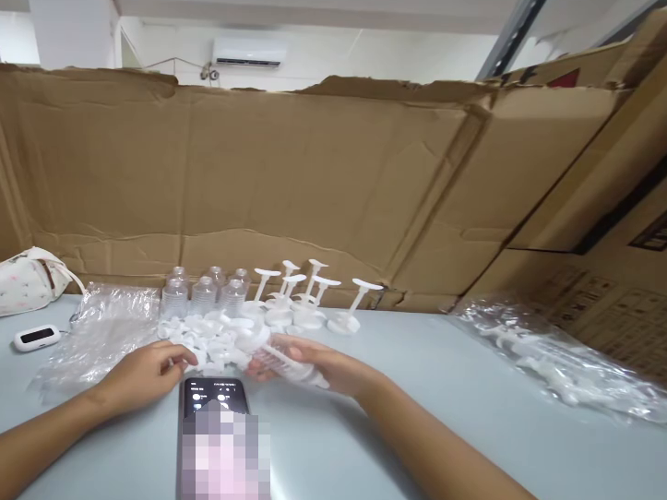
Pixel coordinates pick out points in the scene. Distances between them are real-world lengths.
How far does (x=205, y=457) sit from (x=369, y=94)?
625 millimetres

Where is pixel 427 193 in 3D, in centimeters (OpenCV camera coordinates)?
(13.1, -12.0, 62.1)

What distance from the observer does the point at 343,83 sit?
1.535 ft

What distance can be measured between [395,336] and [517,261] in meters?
0.274

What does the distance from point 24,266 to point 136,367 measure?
29.6cm

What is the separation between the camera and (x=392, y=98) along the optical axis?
51.5cm

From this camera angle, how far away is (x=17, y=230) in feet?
1.125

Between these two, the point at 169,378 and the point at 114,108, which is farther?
the point at 114,108

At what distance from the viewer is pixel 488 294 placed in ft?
2.544

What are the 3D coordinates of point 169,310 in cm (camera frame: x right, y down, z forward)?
(-25.3, 13.5, 42.7)

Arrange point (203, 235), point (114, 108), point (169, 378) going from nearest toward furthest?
point (169, 378)
point (114, 108)
point (203, 235)

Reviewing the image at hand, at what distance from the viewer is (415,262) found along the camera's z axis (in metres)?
0.683

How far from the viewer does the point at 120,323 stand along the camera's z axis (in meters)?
0.363

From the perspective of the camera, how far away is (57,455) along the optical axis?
16.5cm

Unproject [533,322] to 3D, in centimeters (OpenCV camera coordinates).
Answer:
(32.3, 18.3, 76.2)

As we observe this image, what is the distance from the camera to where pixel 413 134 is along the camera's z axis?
56.1 centimetres

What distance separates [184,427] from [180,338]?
167 millimetres

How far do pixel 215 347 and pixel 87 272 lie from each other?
0.317 m

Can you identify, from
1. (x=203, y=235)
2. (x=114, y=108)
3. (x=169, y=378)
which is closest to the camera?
(x=169, y=378)

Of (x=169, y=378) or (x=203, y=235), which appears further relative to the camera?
(x=203, y=235)

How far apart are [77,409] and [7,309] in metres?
0.301

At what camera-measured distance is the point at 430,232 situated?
66.3cm
